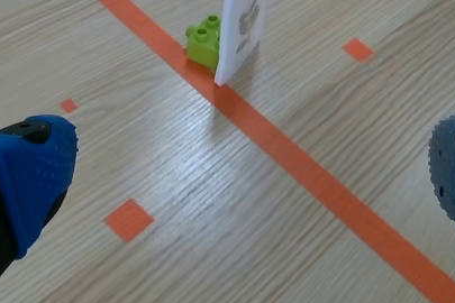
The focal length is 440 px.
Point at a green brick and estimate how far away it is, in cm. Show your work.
Pixel: (203, 42)
Edges: (201, 64), (203, 19)
Apparent span = √((203 − 201)² + (64 − 19)²) = 45 px
True span ≈ 3.4 cm
Distance = focal length × true span ÷ apparent span = 440 × 3.4 ÷ 45 = 33.2 cm
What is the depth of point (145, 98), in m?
0.294
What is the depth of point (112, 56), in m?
0.313
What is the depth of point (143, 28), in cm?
33.2
